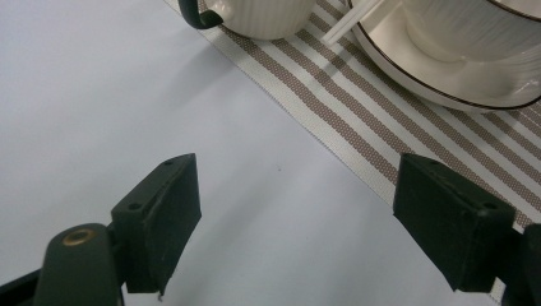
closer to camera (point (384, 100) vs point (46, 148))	point (46, 148)
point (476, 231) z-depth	6.3 cm
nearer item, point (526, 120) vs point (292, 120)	point (292, 120)
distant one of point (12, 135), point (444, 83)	point (444, 83)
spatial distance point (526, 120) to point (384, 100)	13.7 cm
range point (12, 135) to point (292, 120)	16.2 cm
